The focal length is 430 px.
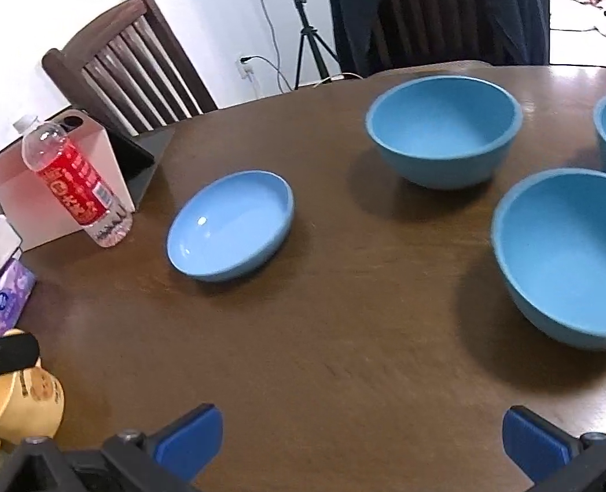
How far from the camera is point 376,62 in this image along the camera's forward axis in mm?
1163

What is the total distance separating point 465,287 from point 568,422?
0.144 meters

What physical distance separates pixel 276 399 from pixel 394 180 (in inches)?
10.22

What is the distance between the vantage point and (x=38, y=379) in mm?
396

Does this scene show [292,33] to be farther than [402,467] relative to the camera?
Yes

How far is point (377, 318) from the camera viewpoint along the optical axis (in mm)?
354

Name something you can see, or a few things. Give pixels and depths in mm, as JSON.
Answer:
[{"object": "shallow blue plate", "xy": [231, 225], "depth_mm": 487}]

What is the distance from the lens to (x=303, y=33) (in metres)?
1.610

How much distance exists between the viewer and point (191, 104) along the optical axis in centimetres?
119.4

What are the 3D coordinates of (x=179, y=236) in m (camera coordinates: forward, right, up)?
(0.475, -0.140, 0.014)

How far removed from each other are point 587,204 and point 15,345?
40.9 centimetres

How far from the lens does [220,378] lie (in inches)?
14.53

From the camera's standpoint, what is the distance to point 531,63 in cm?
107.5

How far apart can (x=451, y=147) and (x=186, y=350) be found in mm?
351

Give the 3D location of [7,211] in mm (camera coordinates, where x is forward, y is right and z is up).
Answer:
(647, -537, 84)

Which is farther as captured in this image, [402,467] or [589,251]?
[589,251]

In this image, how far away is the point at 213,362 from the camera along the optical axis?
1.255 ft

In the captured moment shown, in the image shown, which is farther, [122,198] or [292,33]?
[292,33]
